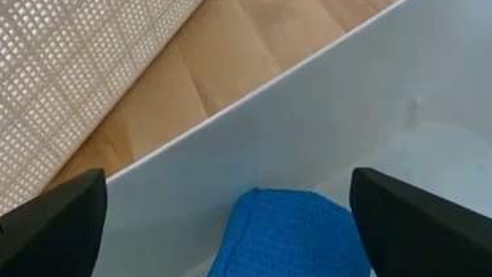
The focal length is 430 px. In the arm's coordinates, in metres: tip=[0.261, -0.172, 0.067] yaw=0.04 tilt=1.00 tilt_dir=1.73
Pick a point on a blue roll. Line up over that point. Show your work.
Blue roll: at (279, 263)
Going straight down, the gripper lands at: (246, 239)
Gap right in the image ~ 0.011 m
Gap up in the image ~ -0.009 m
Image right, in the arm's axes = (cos(yaw), sin(yaw)) = (cos(0.04), sin(0.04)) = (0.999, 0.040)
Image up, in the arm's axes = (-sin(yaw), cos(yaw)) = (-0.040, 0.999)
Move = gap right * image right + gap up * image up = 0.011 * (0.999, 0.040) + (-0.009) * (-0.040, 0.999) = (0.011, -0.009) m
Target = tip + move = (0.261, -0.172) + (0.011, -0.009) = (0.272, -0.181) m
Distance to move = sqrt(0.011**2 + (-0.009)**2) = 0.014 m
Lined up to begin with (within 0.02 m)? 0.014 < 0.02, so yes
